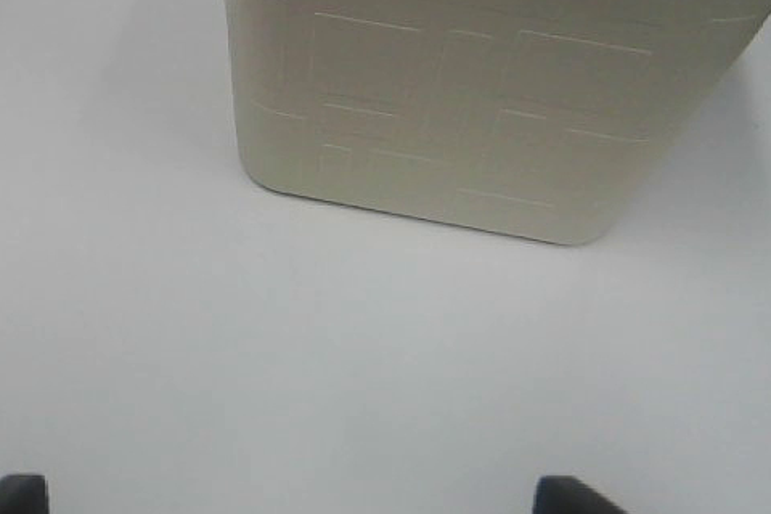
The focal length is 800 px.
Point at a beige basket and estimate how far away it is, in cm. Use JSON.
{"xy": [484, 113], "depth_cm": 39.5}
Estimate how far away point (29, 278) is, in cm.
44.0
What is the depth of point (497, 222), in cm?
46.4
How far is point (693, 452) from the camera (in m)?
0.405
